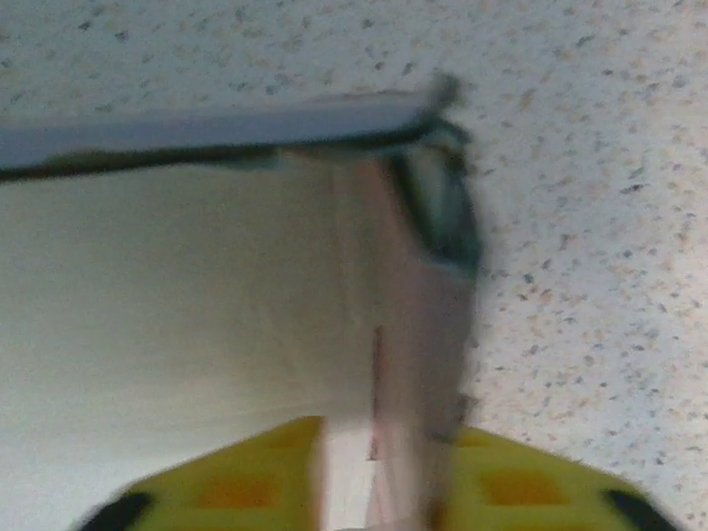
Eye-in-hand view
point (304, 50) observed depth: 0.127 m
point (619, 273) z-depth: 0.147 m
point (198, 442) ↔ point (526, 455) distance: 0.095 m
Euclidean point (619, 273)–point (681, 427): 0.059 m
